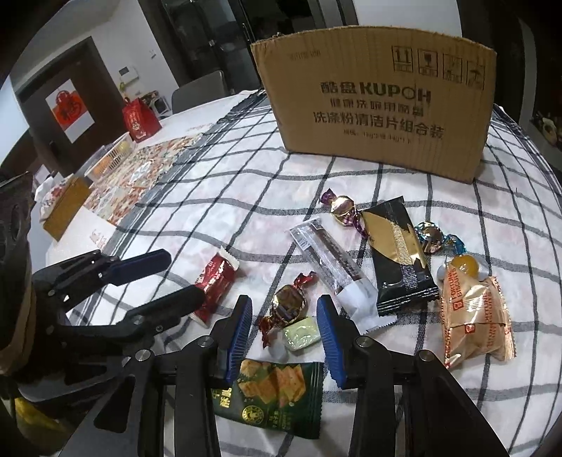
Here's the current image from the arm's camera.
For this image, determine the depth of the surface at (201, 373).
Looks like 6.0 cm.
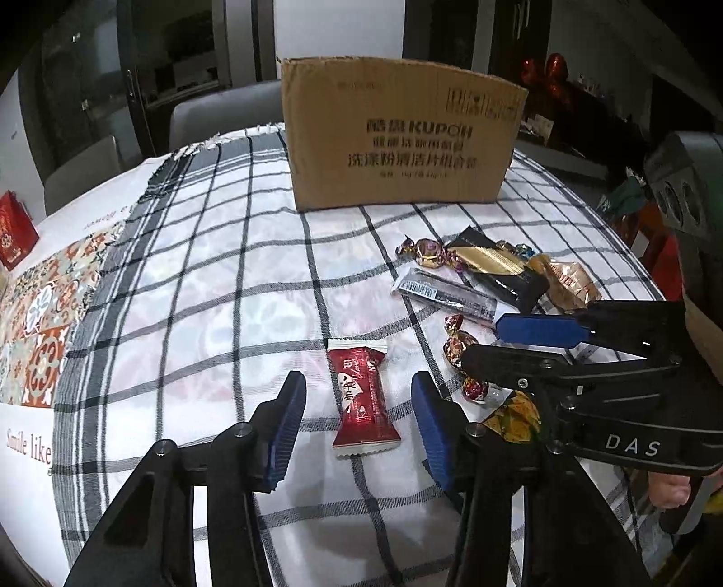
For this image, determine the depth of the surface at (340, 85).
Looks like 16.5 cm.
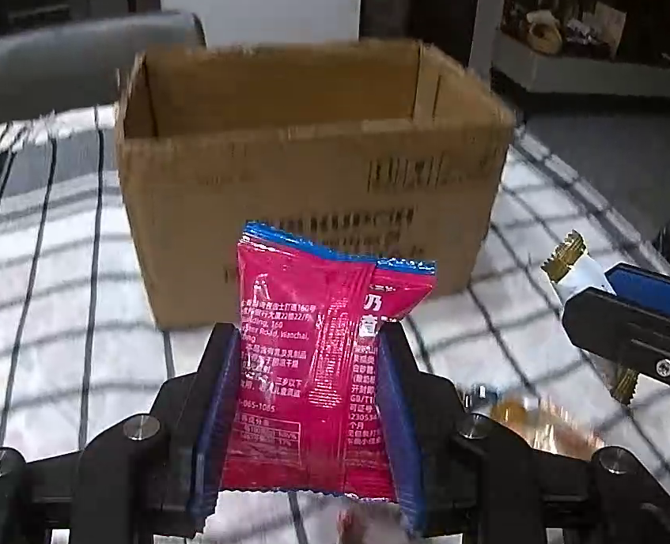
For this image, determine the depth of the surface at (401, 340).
Looks like 11.5 cm.
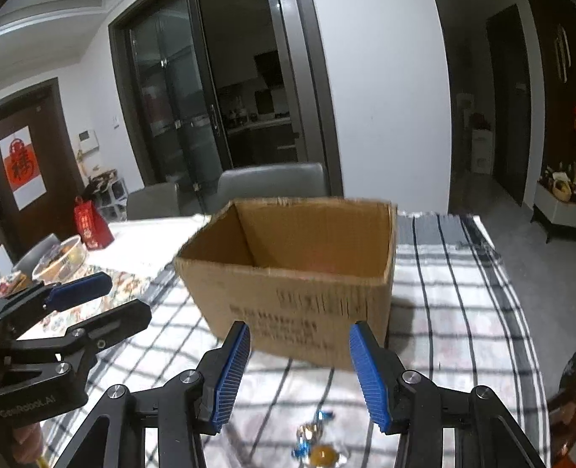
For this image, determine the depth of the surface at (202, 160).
Looks like 176.2 cm.
